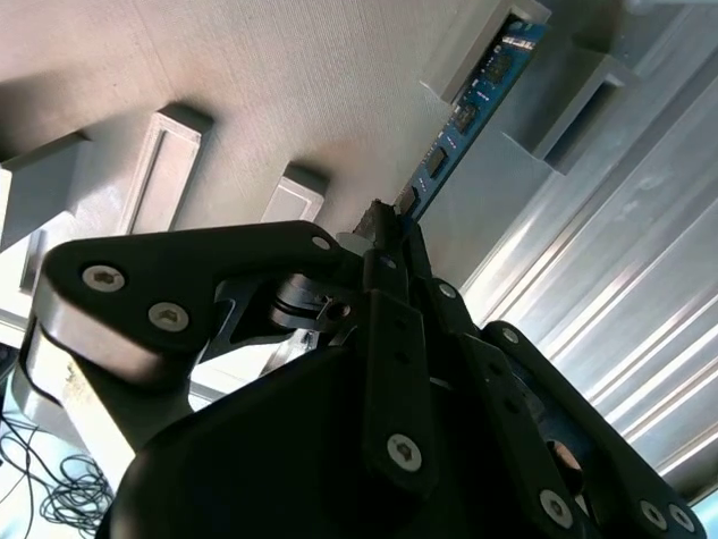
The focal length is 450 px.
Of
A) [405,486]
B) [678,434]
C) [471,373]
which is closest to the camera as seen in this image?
[405,486]

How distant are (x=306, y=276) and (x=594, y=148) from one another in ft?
0.427

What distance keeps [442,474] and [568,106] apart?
0.381 feet

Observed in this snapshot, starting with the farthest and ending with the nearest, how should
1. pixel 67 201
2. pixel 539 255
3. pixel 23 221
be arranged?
pixel 539 255 → pixel 67 201 → pixel 23 221

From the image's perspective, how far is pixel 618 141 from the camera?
17.1cm

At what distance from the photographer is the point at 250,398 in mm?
71

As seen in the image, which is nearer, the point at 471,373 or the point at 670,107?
the point at 471,373

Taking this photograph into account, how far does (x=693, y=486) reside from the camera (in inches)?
10.95

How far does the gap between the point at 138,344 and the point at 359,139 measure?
0.118 m

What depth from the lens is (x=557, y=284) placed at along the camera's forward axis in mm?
205

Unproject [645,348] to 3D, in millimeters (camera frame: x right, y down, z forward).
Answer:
(144, 40, 225)

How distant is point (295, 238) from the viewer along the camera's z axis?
115 mm

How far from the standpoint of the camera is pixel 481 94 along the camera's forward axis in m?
0.134

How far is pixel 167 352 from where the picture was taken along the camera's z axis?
0.071 metres

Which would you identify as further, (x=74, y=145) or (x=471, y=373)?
(x=74, y=145)

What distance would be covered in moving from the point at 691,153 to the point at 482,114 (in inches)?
4.01

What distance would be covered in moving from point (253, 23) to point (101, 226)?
104 millimetres

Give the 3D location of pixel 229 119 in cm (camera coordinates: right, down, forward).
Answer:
(-4.7, -5.4, 16.1)

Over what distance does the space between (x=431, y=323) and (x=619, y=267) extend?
13.1 centimetres

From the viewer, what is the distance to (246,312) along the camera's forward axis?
0.109m

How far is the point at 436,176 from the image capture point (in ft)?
0.476

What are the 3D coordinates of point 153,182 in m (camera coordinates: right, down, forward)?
(-0.076, -0.032, 0.164)

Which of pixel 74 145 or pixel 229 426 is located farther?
pixel 74 145
